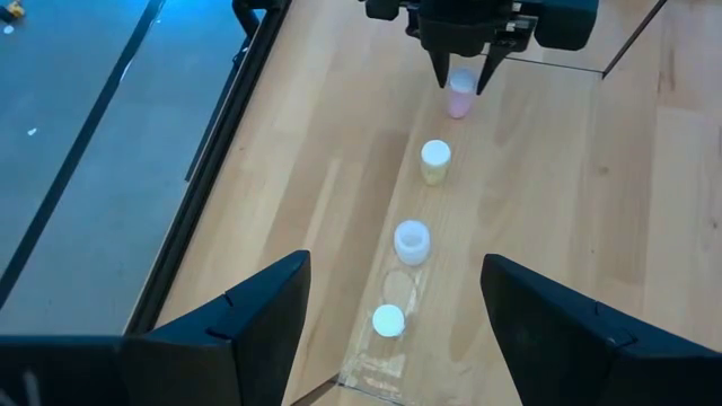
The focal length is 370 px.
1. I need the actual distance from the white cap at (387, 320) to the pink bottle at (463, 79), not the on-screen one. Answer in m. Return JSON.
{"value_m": 0.248}
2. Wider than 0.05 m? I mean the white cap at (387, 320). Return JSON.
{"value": false}
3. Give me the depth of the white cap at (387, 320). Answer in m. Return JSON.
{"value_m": 0.307}
